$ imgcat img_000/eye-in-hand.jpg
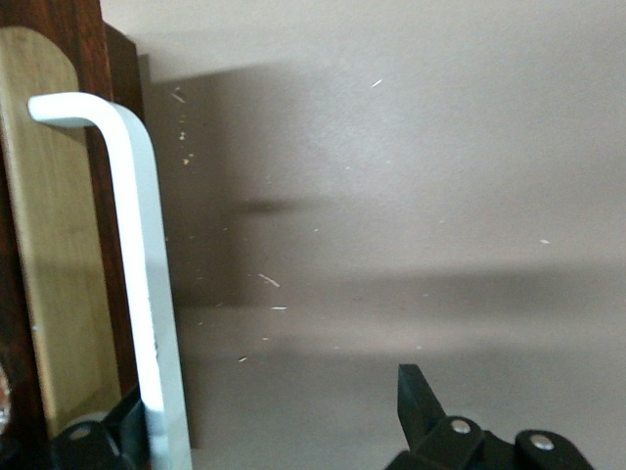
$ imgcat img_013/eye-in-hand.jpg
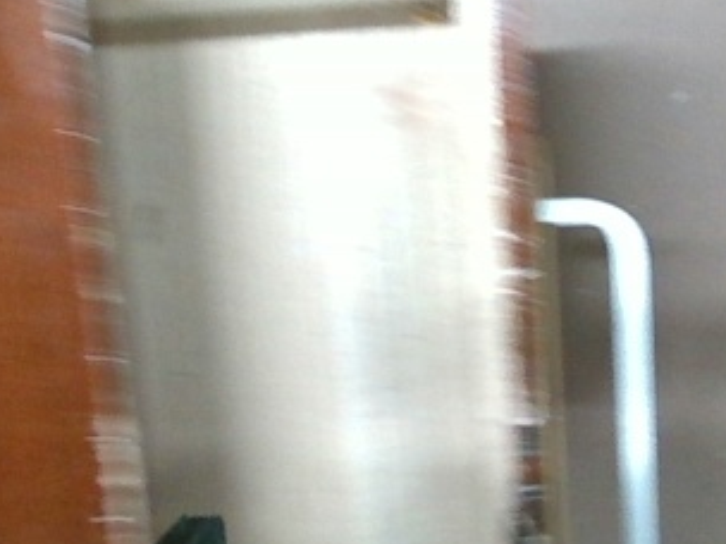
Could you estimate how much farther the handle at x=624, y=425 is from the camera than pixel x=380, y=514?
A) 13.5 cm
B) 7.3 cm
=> A) 13.5 cm
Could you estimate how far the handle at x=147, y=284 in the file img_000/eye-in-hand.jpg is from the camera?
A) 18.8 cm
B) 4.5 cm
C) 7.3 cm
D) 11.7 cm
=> D) 11.7 cm
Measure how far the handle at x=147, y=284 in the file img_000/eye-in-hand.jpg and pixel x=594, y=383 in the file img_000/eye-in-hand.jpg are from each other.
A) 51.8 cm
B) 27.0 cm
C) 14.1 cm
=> B) 27.0 cm
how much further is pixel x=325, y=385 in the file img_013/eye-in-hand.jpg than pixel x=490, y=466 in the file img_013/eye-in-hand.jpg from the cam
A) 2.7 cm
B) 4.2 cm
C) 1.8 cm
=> B) 4.2 cm
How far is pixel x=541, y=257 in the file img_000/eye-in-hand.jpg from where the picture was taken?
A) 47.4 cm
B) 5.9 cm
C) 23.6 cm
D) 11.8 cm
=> C) 23.6 cm
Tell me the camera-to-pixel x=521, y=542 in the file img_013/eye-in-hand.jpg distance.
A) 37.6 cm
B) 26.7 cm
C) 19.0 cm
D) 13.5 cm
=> B) 26.7 cm
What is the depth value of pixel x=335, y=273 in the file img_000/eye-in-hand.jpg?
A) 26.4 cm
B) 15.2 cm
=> A) 26.4 cm
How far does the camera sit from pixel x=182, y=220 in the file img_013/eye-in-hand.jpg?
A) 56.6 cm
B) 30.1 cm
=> B) 30.1 cm
